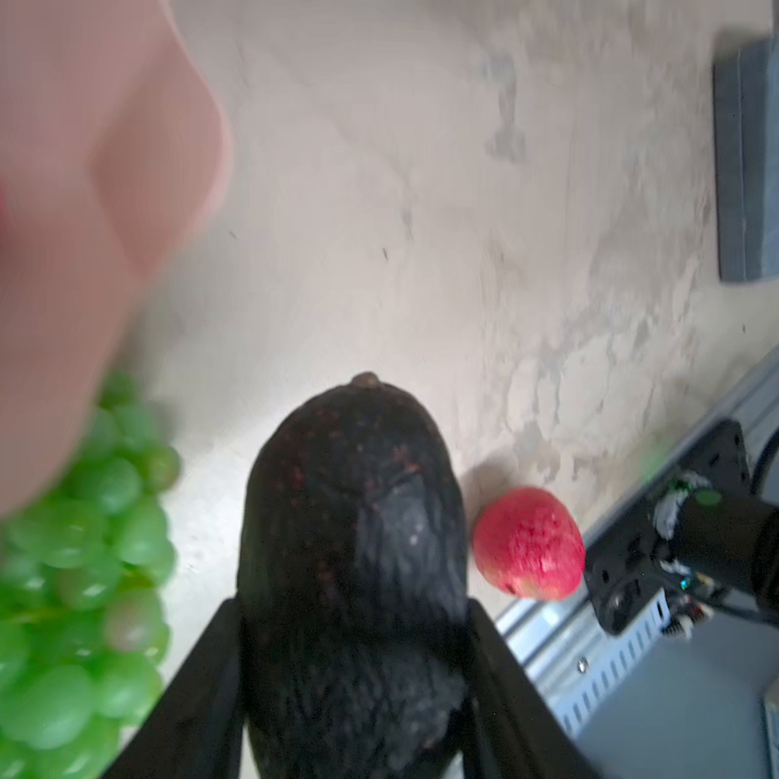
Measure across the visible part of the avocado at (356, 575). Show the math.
Actual size: about 4.0 cm
Opposite edges: (237, 575), (467, 575)
Size in the image = 467 - 237 = 230 px
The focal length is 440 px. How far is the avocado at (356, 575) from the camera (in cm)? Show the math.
Depth = focal length * actual size / size in the image = 440 * 4.0 / 230 = 7.7 cm
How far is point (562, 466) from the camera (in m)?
0.295
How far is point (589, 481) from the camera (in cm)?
30.7
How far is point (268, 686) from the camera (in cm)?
7.1
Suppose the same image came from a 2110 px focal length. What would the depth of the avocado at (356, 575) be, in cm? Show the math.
Depth = focal length * actual size / size in the image = 2110 * 4.0 / 230 = 36.7 cm
